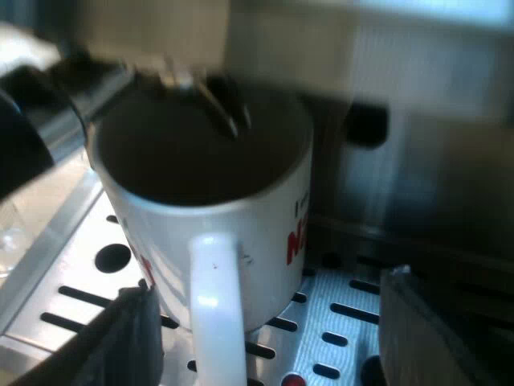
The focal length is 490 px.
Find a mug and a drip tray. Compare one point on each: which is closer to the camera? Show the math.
Mug: at (191, 236), depth ≈ 16.8 cm
Drip tray: at (322, 339), depth ≈ 23.1 cm
Depths: 16.8 < 23.1
Answer: mug
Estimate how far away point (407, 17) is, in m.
0.06
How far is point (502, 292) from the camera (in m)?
0.24
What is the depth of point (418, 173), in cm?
22.2
